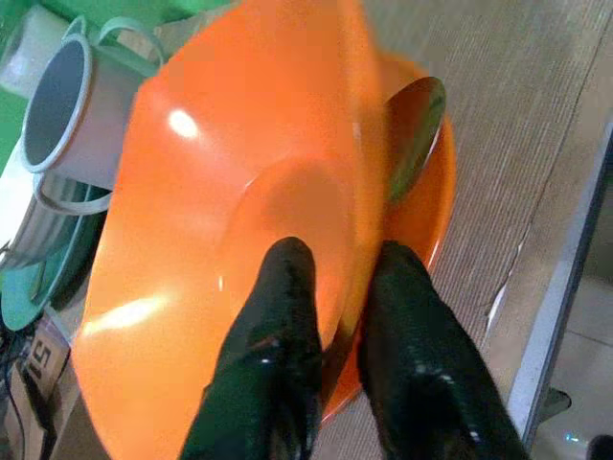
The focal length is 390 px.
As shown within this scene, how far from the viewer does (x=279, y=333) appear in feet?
0.207

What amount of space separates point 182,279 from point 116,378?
0.054 meters

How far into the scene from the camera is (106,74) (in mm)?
227

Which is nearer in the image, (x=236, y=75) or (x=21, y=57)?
(x=236, y=75)

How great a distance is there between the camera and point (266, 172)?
18.8 cm

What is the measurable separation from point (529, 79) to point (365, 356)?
140 mm

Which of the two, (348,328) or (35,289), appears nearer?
(348,328)

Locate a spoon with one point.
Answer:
[414,121]

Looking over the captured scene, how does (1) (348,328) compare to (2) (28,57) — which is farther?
(2) (28,57)

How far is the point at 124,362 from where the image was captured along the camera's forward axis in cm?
18.4

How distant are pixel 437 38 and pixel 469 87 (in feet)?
0.114

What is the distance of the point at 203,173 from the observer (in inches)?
7.95

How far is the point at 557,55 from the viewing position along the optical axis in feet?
0.494

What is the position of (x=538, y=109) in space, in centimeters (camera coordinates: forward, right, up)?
(15.0, 9.0, 4.5)

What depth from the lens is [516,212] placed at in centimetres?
14.5

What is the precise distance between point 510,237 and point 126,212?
18.3cm

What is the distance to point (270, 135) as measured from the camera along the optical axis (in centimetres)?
18.0

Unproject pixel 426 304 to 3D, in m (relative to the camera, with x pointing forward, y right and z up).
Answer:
(0.066, 0.021, -0.013)
